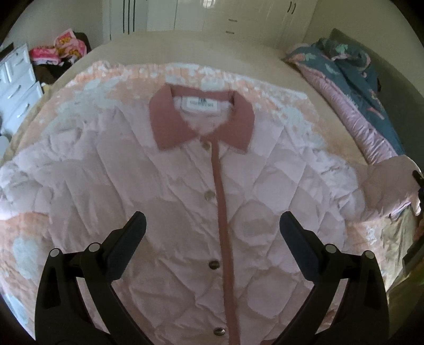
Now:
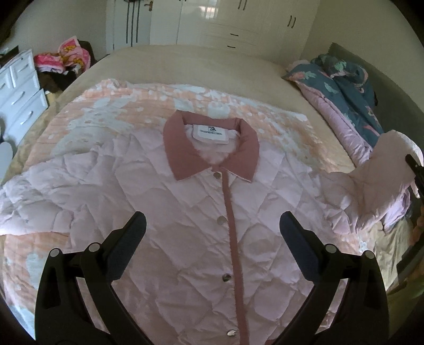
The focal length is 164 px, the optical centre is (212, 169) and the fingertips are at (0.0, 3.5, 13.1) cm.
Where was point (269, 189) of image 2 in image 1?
[266, 161]
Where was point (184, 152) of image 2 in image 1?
[170, 123]
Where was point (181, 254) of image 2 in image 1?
[160, 233]
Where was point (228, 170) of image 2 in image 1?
[219, 140]
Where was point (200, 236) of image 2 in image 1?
[183, 213]
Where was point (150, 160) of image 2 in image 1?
[134, 132]
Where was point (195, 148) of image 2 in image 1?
[182, 118]
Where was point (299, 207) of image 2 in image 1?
[301, 183]
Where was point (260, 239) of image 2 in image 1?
[255, 219]
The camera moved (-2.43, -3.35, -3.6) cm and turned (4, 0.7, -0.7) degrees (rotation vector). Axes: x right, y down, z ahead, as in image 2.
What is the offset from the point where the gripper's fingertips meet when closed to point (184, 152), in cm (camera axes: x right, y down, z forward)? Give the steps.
Same point in image 1: (170, 123)
Lens distortion: too large to triangulate
Depth by eye ≈ 33.4 cm
Right of the camera ≈ -5.7 cm
Down from the camera ≈ -3.3 cm
Offset = (right, down, depth) - fingertips = (-5.7, -3.3, 33.4) - (0.0, 3.5, 13.1) = (-5.7, -6.8, 20.3) cm
Between the fingers? no
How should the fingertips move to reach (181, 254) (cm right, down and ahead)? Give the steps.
Same point in image 1: (160, 233)
Lens distortion: noticeable, but triangulation still works here
Without the rotation = (160, 233) rotated by (-4, -0.7, 0.7) degrees = (155, 246)
Disparity in x = 155 - 181 = -26 px
Pixels from centre = 155 - 212 = -57 px
Depth = (focal length · move right - pixels from centre · move ahead) / disparity = (164 · (-2.43) - (-57) · (-3.6)) / (-26) = (-398.52 - 205.2) / (-26) = -603.72 / (-26) = 23.2 cm
Right of the camera ≈ -4.9 cm
Down from the camera ≈ 13.5 cm
Offset = (right, down, depth) - fingertips = (-4.9, 13.5, 23.2) - (0.0, 3.5, 13.1) = (-4.9, 10.0, 10.1) cm
Between the fingers? no
